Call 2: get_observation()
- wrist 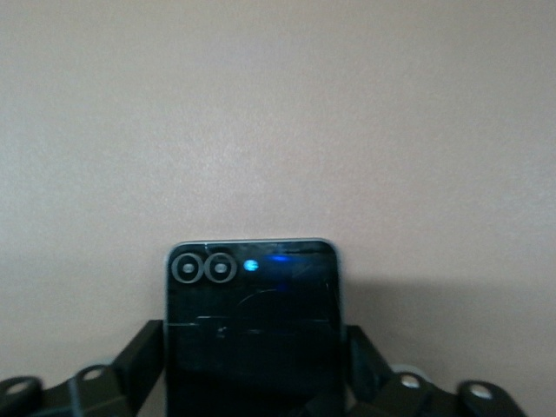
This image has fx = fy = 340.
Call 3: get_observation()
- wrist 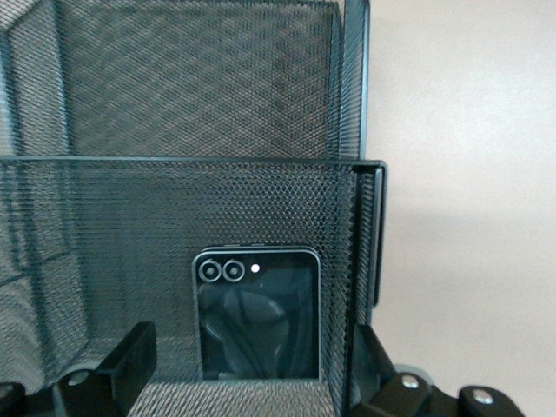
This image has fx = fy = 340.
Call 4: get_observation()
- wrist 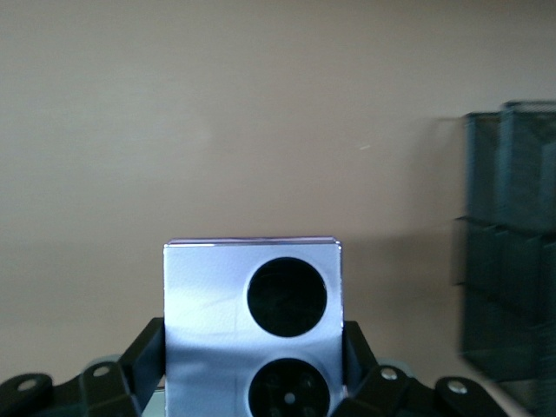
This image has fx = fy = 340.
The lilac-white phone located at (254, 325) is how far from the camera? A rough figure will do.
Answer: Approx. 13 cm.
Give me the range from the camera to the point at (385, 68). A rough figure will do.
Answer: Approx. 41 cm.
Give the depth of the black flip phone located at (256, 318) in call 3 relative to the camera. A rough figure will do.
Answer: Approx. 29 cm.
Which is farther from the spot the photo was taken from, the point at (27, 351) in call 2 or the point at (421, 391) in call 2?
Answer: The point at (27, 351) in call 2.
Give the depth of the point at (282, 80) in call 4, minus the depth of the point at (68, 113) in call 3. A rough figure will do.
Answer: 10 cm.
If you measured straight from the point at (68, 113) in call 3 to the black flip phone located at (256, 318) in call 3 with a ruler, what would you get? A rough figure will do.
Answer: Approx. 25 cm.
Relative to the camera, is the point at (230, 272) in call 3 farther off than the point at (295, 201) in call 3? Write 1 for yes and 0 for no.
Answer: 0
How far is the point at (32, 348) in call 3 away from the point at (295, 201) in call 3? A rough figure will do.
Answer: Approx. 25 cm.
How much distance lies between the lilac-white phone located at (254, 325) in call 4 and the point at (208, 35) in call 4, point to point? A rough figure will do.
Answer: Approx. 37 cm.
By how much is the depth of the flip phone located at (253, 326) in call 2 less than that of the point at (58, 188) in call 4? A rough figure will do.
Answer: 25 cm.
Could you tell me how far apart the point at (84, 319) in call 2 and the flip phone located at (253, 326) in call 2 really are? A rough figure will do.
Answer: Approx. 8 cm.
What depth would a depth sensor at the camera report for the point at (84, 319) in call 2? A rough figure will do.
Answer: Approx. 15 cm.
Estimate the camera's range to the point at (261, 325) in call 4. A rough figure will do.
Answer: Approx. 13 cm.
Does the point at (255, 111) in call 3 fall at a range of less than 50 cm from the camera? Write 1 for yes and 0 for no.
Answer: 1
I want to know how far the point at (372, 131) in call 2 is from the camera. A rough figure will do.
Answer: Approx. 15 cm.
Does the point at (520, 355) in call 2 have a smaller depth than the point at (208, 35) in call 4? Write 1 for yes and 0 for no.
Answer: 1
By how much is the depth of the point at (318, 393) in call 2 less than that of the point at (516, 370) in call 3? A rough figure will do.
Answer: 23 cm.
